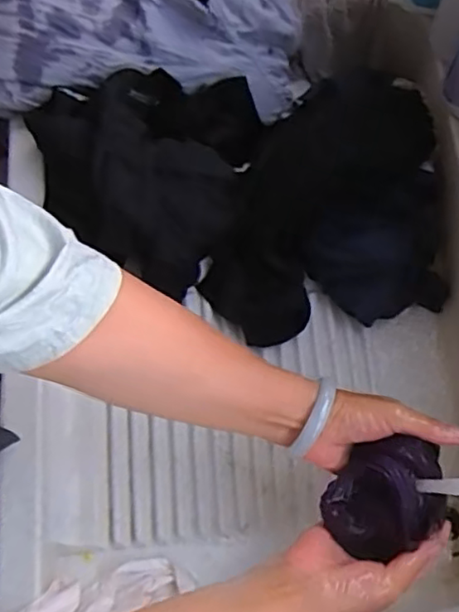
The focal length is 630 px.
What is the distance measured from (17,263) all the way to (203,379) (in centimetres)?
14.8

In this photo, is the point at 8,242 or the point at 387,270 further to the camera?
the point at 387,270

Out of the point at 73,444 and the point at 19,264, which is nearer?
the point at 19,264

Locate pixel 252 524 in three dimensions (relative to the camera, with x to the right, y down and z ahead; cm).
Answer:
(2.4, 22.0, 62.4)

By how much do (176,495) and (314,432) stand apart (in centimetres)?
20.9

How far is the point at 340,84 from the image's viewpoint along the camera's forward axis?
795 mm

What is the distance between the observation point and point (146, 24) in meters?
0.679

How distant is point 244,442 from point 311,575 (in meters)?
0.211

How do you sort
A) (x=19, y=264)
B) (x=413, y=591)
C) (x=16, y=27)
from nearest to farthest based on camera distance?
1. (x=19, y=264)
2. (x=413, y=591)
3. (x=16, y=27)

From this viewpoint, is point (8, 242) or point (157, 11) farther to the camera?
point (157, 11)

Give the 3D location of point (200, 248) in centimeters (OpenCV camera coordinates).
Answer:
(-2.7, -5.8, 64.5)

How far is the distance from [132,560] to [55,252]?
0.341 meters

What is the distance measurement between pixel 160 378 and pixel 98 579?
10.45 inches

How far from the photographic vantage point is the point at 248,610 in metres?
0.418

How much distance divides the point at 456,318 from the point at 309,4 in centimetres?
41.1

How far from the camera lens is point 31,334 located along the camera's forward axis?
0.389 meters

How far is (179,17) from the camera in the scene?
2.233 feet

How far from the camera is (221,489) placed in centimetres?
63.4

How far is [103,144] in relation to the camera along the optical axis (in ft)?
2.013

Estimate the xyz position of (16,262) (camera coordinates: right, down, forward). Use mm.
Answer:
(-116, -23, 360)

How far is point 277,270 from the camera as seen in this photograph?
2.213 feet

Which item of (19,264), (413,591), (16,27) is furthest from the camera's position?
(16,27)

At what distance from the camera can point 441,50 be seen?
741mm
